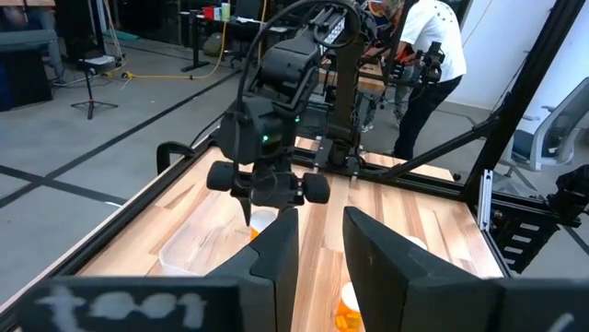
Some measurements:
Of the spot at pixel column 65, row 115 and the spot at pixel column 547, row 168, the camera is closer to the spot at pixel column 547, row 168.
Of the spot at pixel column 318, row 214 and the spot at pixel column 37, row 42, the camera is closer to the spot at pixel column 318, row 214.
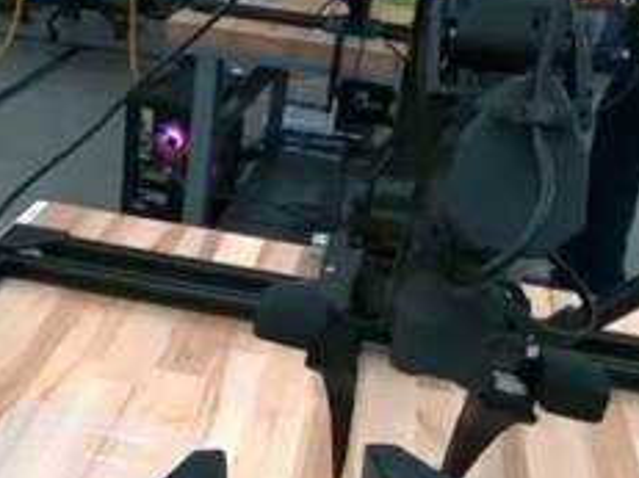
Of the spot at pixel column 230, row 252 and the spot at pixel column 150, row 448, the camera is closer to the spot at pixel column 150, row 448.
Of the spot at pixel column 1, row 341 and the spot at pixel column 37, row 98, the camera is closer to the spot at pixel column 1, row 341.
